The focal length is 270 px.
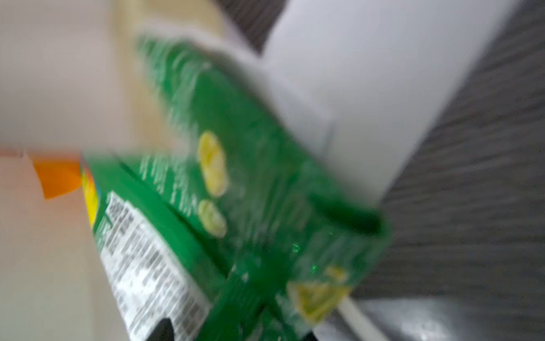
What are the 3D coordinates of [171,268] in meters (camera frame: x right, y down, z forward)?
(-0.037, 0.034, 0.095)

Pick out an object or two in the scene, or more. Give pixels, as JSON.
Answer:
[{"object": "green snack packet", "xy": [238, 186]}]

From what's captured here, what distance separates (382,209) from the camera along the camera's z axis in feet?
0.270

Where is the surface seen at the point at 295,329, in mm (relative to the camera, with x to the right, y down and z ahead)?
(6, 40, 75)

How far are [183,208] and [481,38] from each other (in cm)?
8.7

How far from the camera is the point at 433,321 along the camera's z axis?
0.080 m

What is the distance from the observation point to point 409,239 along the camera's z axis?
7.9 centimetres

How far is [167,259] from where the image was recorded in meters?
0.096

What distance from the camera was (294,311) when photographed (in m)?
0.073

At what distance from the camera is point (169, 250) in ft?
0.312

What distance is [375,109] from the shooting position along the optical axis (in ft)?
0.256

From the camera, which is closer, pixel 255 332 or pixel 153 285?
pixel 255 332

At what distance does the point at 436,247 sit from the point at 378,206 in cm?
1.6

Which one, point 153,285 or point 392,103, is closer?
point 392,103

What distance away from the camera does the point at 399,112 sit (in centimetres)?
7.5

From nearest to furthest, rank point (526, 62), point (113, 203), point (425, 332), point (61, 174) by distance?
point (526, 62) → point (425, 332) → point (113, 203) → point (61, 174)

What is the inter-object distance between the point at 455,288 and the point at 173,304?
3.34 inches

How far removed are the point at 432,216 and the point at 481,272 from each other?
1.5cm
